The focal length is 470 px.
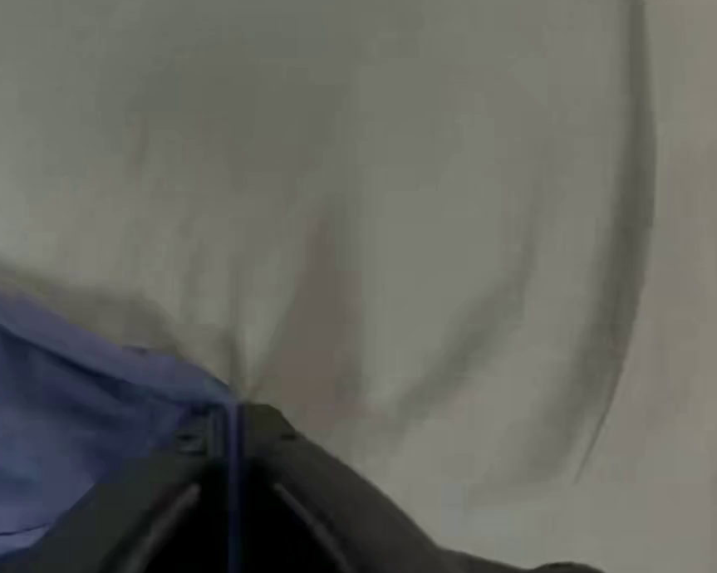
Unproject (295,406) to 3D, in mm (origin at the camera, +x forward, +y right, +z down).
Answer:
(127, -16, 33)

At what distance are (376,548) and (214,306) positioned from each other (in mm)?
84

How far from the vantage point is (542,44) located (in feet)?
0.596

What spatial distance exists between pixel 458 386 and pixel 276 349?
0.177 feet

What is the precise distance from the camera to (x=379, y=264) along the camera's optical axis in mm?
142

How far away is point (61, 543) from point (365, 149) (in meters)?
0.135

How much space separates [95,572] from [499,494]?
0.114 m

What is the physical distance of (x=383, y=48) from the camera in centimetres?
16.3

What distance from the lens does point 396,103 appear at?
0.516 feet

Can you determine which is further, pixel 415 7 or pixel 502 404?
pixel 415 7

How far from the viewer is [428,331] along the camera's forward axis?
140 mm

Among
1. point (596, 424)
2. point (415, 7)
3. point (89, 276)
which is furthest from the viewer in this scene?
point (415, 7)

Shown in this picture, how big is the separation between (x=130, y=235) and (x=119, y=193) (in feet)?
0.049

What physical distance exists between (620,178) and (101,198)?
0.190 m

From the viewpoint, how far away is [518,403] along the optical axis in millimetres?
140

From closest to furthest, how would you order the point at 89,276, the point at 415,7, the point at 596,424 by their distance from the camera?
1. the point at 89,276
2. the point at 596,424
3. the point at 415,7

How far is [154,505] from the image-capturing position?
2.77 inches

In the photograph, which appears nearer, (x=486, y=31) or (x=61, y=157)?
(x=61, y=157)

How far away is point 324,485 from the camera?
0.081 metres

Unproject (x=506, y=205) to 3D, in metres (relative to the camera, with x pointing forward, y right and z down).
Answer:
(0.155, 0.051, -0.025)

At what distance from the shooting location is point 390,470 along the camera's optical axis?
12.8 centimetres

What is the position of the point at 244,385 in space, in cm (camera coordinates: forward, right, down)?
(12.6, -3.0, 2.8)
